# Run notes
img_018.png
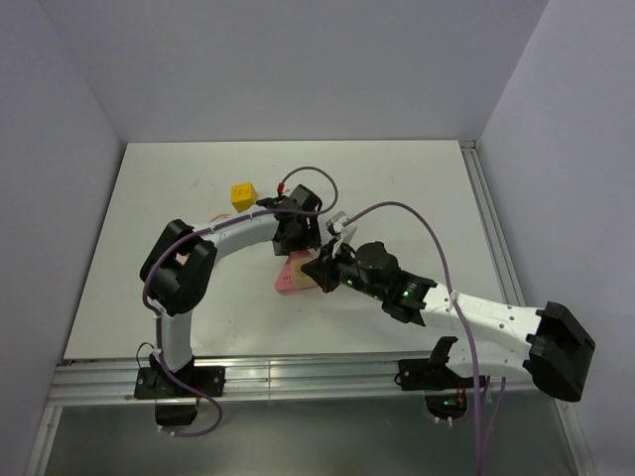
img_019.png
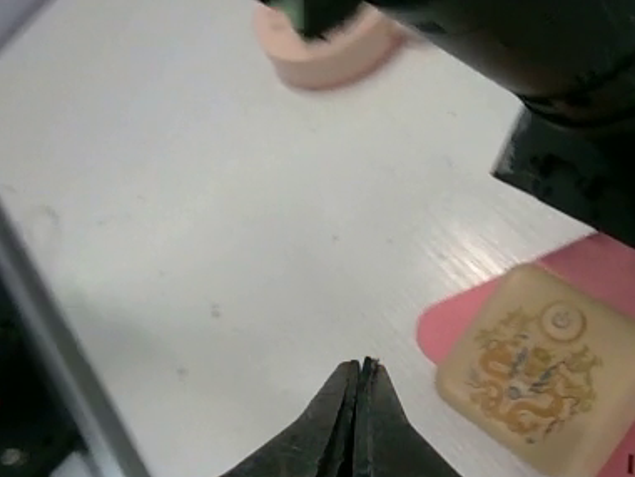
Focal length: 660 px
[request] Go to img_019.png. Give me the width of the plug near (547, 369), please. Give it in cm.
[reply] Around 6.2 centimetres.
